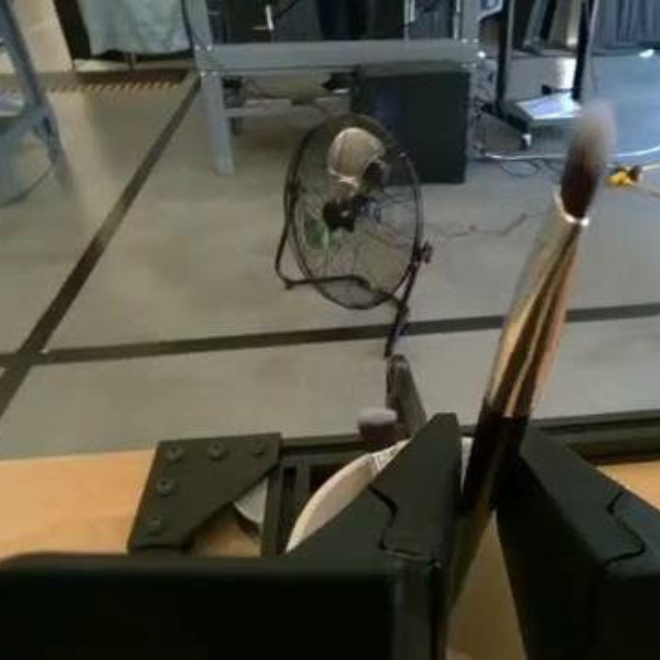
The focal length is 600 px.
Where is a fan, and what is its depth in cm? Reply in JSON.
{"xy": [352, 228], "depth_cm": 169.1}
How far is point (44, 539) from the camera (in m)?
0.272
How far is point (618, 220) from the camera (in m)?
2.409
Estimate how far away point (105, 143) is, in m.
3.067
